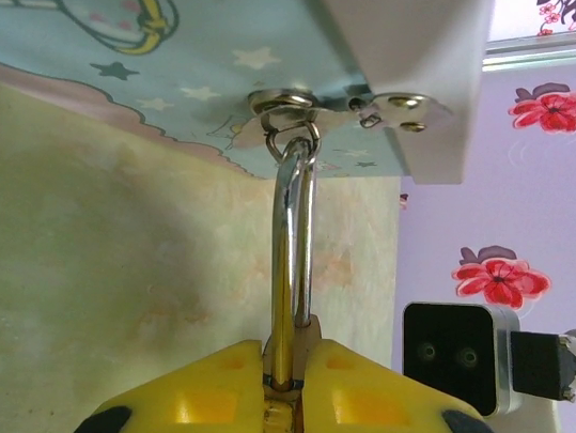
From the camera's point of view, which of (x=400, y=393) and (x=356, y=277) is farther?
(x=356, y=277)

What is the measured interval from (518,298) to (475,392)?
18.89 inches

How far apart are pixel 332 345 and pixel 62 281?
5.6cm

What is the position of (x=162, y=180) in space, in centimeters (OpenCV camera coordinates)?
(-3.3, -1.0, 10.9)

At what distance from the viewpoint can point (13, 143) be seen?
0.071 m

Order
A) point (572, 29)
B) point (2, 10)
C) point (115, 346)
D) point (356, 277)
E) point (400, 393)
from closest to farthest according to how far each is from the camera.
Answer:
point (2, 10)
point (400, 393)
point (115, 346)
point (356, 277)
point (572, 29)

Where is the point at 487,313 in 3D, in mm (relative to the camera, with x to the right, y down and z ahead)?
(78, 38, 165)

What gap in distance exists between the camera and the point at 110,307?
9.3 centimetres

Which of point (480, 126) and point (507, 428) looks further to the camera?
point (480, 126)

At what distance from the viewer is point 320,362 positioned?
0.080 metres

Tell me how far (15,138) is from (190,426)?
56 millimetres

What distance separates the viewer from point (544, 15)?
614 millimetres

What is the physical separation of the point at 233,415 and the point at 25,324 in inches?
1.63

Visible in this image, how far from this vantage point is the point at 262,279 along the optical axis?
6.66 inches

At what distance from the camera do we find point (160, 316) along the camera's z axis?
109 millimetres

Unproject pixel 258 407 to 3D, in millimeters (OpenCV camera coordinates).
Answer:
(-5, 30, 67)

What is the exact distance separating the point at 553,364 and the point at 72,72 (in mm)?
176

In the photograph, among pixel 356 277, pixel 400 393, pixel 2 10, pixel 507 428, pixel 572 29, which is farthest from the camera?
pixel 572 29

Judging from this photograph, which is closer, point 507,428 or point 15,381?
point 15,381

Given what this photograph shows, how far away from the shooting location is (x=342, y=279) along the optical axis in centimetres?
29.4

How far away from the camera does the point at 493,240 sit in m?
0.611

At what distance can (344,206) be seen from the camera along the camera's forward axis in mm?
299

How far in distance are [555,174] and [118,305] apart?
674mm
